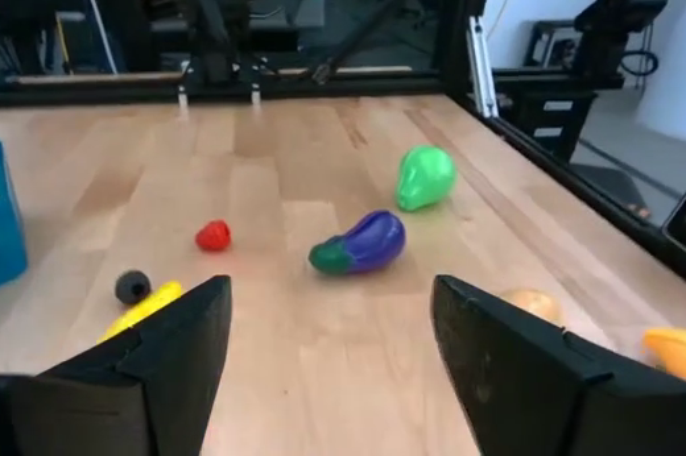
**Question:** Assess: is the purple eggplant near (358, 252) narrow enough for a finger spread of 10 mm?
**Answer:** no

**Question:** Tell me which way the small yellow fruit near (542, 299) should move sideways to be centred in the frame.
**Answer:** left

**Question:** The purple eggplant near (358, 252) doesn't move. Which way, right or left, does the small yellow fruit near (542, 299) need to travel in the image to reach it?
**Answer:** left

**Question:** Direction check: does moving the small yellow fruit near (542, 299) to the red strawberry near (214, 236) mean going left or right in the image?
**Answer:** left

